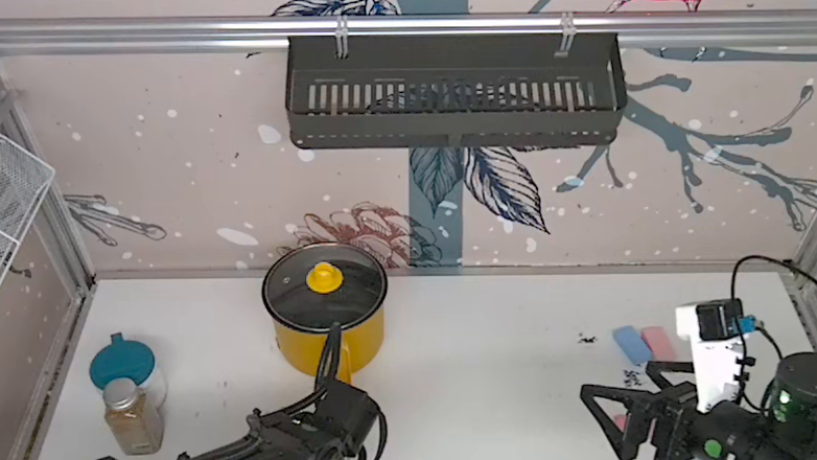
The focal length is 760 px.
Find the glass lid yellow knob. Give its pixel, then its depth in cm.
(316, 286), 103.5 cm
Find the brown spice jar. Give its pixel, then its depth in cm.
(132, 414), 96.2 cm
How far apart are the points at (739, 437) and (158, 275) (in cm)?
95.8
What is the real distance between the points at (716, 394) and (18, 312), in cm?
95.8
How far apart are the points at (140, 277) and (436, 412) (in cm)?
56.6
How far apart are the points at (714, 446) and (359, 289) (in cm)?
60.0
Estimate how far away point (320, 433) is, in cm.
71.7
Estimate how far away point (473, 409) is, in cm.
105.8
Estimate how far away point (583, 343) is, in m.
1.15
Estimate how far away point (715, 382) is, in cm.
64.1
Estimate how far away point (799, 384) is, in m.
0.55
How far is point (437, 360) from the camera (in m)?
1.12
